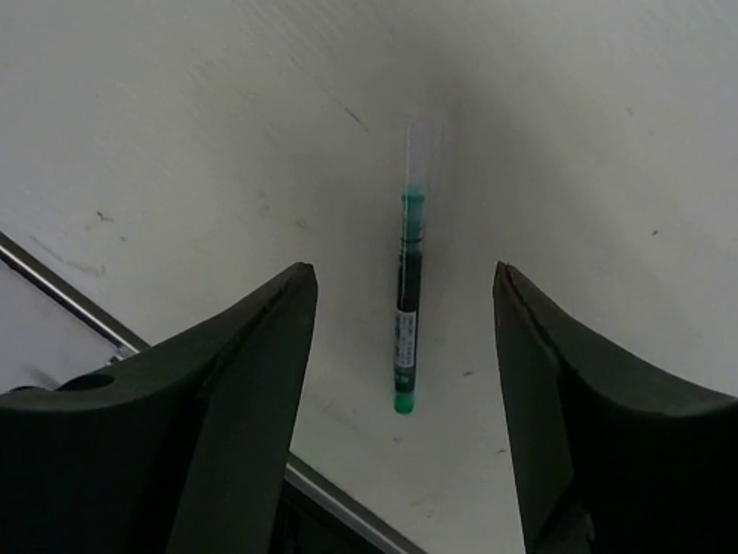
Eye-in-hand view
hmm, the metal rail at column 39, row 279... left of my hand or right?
left
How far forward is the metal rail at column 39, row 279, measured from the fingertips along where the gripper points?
2.3 in
